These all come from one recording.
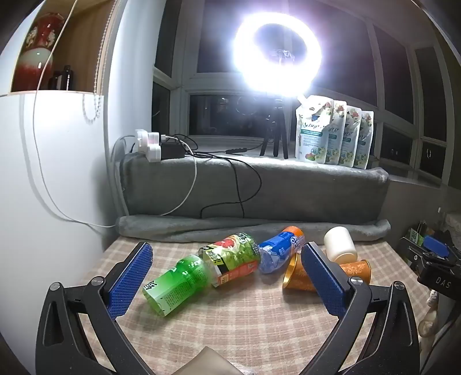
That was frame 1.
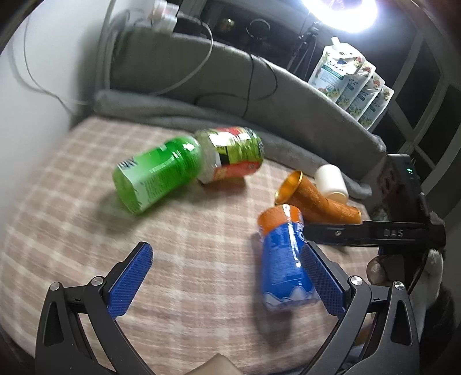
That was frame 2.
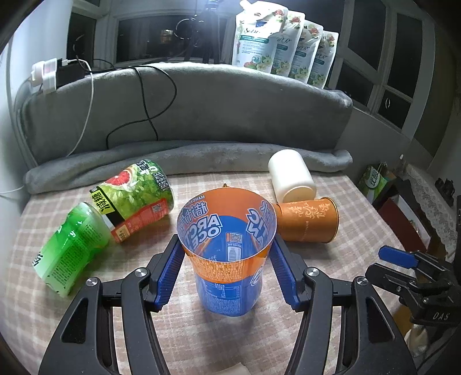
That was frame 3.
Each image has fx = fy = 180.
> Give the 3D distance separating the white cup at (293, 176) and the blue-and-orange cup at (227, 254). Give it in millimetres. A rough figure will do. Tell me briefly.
Roughly 176 millimetres in a straight line.
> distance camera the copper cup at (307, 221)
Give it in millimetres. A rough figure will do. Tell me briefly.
About 215 millimetres.
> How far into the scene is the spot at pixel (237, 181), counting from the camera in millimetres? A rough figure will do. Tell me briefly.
Depth: 340 millimetres.
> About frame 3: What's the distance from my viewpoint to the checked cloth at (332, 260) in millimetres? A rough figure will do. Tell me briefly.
Approximately 229 millimetres.
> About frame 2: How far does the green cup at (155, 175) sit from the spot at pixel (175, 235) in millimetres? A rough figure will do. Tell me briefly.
Around 74 millimetres, point to point.
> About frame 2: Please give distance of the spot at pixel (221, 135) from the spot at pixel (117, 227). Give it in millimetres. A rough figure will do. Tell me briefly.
180 millimetres
